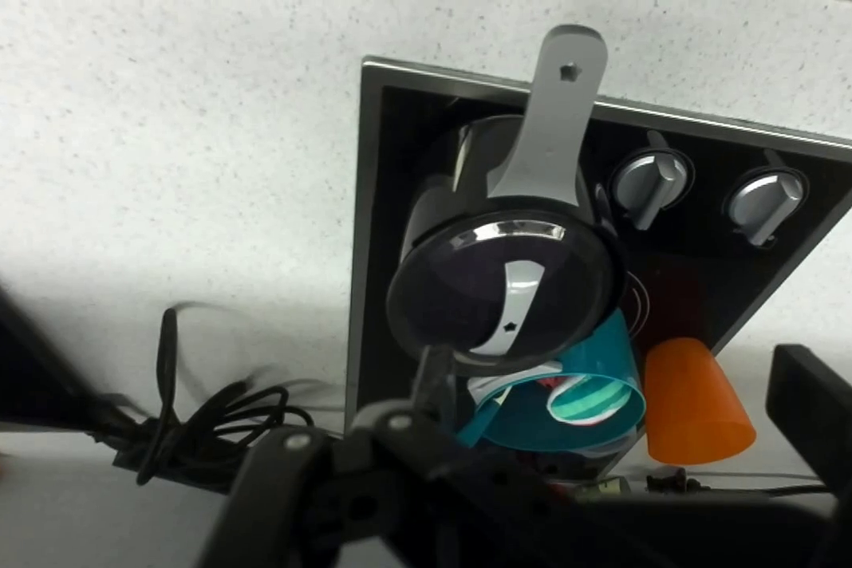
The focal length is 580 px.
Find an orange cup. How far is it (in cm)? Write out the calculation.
Pixel: (692, 408)
Opposite edges: (689, 338), (705, 463)
Size in the image = sqrt((705 - 689)**2 + (463 - 338)**2) = 126 px
Physical size ~ 9.8 cm
Depth = focal length * physical size / size in the image = 580 * 9.8 / 126 = 45.1 cm
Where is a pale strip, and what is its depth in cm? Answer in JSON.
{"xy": [518, 299], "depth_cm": 27.0}
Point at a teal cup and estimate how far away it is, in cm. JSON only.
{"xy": [601, 347], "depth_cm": 36.3}
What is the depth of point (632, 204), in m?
0.342
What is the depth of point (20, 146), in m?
0.316
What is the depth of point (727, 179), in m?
0.343
